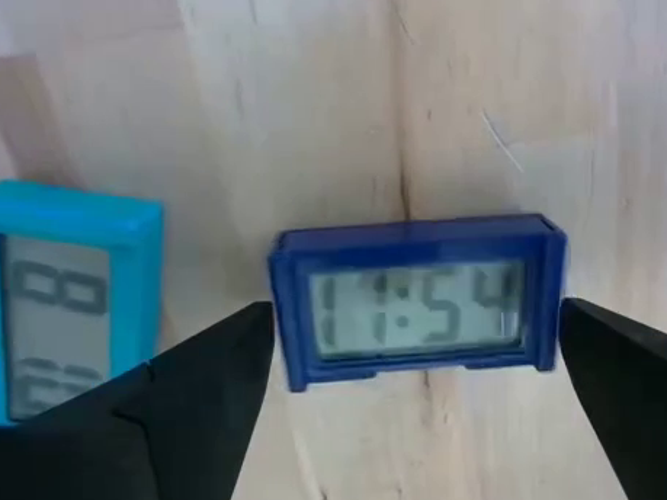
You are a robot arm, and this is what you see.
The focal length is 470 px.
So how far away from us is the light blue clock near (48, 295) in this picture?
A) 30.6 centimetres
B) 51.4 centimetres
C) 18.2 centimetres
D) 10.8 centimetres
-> D
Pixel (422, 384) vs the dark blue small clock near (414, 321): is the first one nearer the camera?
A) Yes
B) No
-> B
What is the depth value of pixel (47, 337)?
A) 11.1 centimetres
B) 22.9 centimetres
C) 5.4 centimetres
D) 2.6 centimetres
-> A
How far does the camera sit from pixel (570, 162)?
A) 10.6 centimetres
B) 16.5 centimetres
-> A
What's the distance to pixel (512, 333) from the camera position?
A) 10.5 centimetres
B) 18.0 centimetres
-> A
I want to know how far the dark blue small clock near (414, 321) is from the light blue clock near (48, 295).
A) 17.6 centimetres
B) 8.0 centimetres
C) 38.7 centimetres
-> B
